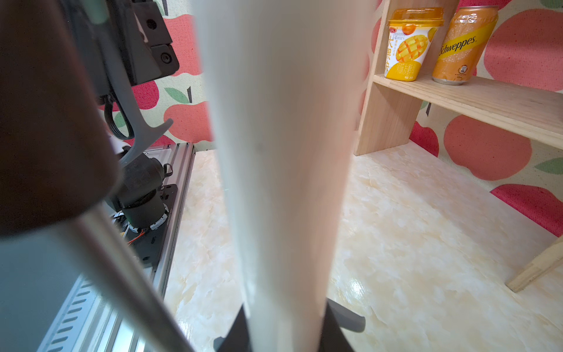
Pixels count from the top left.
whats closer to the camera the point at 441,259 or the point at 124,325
point at 124,325
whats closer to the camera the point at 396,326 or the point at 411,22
point at 396,326
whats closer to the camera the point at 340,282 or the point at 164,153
point at 340,282
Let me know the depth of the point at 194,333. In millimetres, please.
264
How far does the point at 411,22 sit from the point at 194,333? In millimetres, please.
588
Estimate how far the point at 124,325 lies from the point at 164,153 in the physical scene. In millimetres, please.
449
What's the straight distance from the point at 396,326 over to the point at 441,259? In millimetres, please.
153
